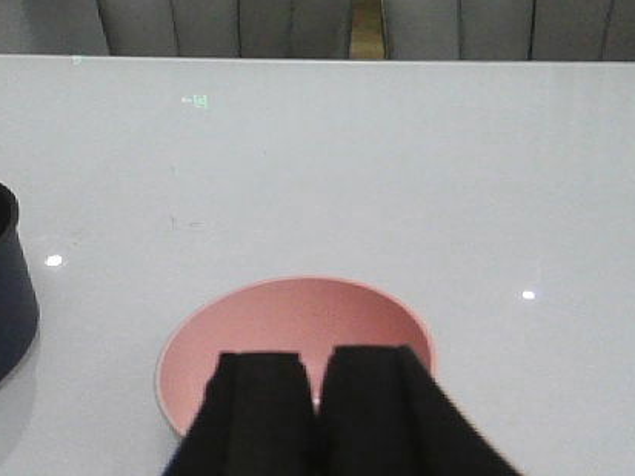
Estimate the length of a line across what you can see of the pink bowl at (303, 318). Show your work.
Actual size ≈ 13.6 cm
Opposite edges: (156, 374), (410, 313)
Size in pixels = √((410 - 156)² + (374 - 313)²) = 261 px
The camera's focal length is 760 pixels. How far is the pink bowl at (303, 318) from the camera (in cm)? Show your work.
Distance from the camera = focal length · actual size / size in pixels = 760 · 13.6 / 261 = 39.6 cm
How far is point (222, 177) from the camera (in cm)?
67.7
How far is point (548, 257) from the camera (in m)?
0.53
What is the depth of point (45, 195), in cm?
67.1
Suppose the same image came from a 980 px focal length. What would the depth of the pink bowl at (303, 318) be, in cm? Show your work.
Distance from the camera = focal length · actual size / size in pixels = 980 · 13.6 / 261 = 51.1 cm
